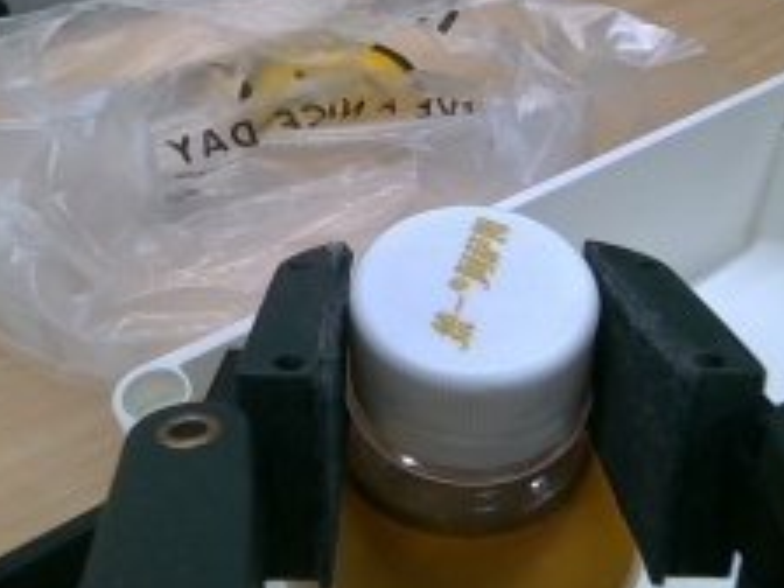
Identify the juice bottle and give its position relative to the camera as x, y, z in cm, using the axes x right, y forward, z up.
Answer:
[1.2, 8.9, -3.6]
